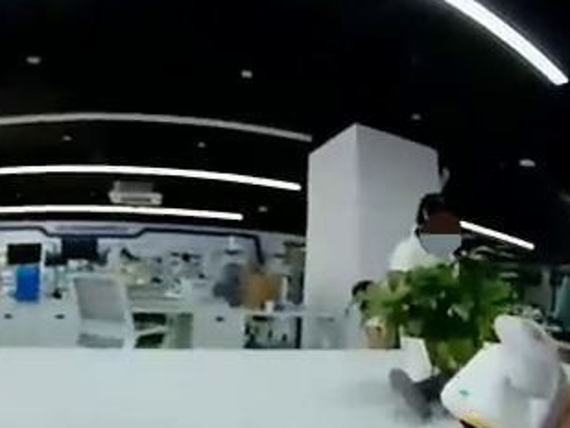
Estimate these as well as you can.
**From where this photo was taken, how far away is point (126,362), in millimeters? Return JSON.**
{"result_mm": 880}

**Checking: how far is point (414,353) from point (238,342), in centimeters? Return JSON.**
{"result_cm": 212.6}

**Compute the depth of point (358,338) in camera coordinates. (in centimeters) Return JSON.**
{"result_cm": 276.3}

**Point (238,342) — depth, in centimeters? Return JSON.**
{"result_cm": 269.9}

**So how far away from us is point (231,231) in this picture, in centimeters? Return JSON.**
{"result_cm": 536.0}

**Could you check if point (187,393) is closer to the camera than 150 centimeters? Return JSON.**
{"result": true}

